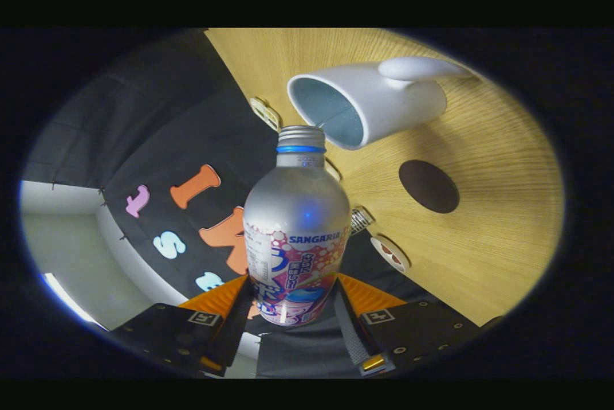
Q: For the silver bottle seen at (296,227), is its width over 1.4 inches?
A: Yes.
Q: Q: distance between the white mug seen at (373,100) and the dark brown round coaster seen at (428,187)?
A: 7.3 inches.
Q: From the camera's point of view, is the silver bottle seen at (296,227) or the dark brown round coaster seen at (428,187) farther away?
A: The dark brown round coaster.
